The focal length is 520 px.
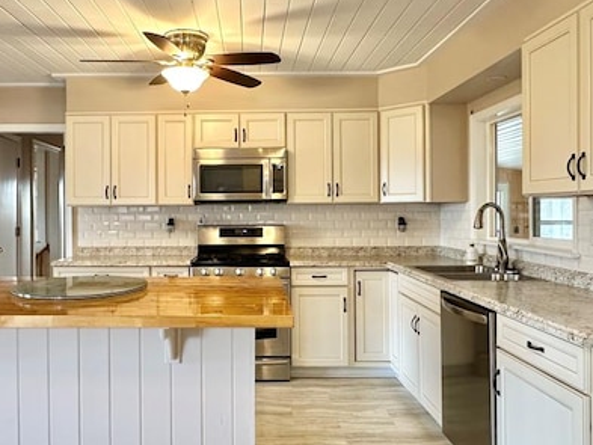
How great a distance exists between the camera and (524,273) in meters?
3.24

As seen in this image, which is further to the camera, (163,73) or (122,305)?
(163,73)

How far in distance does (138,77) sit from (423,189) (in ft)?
8.07

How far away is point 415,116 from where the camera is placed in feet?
13.6

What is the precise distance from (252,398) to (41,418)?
897 mm

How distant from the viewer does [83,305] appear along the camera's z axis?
182 cm

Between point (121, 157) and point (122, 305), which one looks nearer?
point (122, 305)

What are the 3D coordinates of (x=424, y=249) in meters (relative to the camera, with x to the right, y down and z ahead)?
(1.07, 0.23, 4.58)

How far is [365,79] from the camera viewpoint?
436cm

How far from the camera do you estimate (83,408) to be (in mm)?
2141

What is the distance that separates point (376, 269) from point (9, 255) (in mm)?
3659

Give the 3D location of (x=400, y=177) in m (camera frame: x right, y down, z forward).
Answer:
(0.82, -0.37, 4.26)

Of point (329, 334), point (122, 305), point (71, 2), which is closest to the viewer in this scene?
point (122, 305)

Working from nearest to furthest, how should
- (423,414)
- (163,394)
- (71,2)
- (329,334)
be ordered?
(163,394)
(71,2)
(423,414)
(329,334)

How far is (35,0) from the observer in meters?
2.60

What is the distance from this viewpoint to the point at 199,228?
172 inches

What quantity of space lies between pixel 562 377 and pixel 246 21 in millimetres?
2363

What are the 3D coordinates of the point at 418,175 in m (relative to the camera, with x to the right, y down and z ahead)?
(0.93, -0.37, 4.17)

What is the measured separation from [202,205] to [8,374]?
8.16ft

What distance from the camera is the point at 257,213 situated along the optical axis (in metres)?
4.50

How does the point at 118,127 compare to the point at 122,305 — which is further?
the point at 118,127

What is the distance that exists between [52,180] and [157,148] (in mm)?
3132

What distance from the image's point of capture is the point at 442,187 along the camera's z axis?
413 centimetres
